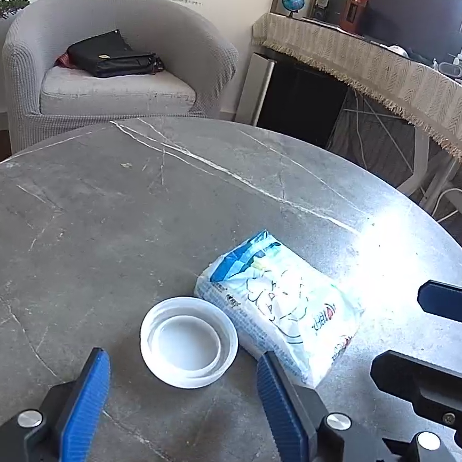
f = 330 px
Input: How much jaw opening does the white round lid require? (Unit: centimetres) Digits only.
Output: 4.1
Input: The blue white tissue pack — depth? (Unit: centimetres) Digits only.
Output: 14.1
